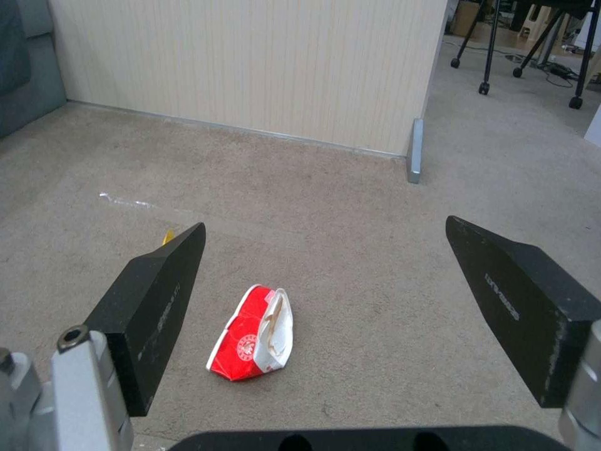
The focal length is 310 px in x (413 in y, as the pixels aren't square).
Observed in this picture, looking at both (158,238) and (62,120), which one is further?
(62,120)

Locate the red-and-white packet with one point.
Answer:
(253, 341)

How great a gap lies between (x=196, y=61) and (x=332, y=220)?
0.620 meters

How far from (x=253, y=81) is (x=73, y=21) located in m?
0.589

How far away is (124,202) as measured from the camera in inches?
29.16

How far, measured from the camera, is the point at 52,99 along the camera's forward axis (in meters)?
1.019

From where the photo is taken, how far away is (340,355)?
516mm

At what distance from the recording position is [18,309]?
0.511m

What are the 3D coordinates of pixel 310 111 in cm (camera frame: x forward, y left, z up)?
(103.3, -2.8, 29.3)

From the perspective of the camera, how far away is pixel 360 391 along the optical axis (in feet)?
1.562

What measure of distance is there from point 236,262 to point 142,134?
0.579 meters

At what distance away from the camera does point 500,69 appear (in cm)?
228.1

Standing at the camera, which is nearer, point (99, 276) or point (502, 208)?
point (99, 276)

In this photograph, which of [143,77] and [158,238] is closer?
[158,238]

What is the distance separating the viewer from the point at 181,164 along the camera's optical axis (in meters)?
0.883

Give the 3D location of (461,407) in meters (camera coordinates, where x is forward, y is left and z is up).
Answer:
(0.477, -0.249, -0.212)

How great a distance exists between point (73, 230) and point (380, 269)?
676 mm

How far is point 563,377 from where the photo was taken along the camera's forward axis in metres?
0.080
